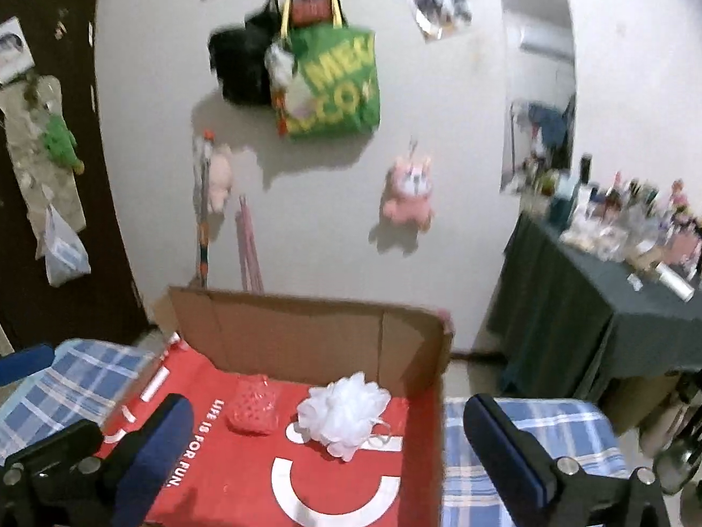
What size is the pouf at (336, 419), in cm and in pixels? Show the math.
Physical span ~ 8.4 cm
Endpoints: (319, 443), (365, 379)
Span in pixels = sqrt((365 - 319)**2 + (443 - 379)**2) = 79 px
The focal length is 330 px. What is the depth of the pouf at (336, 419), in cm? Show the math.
Depth = focal length * physical span / span in pixels = 330 * 8.4 / 79 = 35.1 cm
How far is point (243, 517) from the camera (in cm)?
27.1
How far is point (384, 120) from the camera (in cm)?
98.7
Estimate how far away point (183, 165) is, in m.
1.201
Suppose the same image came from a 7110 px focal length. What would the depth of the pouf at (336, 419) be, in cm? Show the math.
Depth = focal length * physical span / span in pixels = 7110 * 8.4 / 79 = 756.0 cm
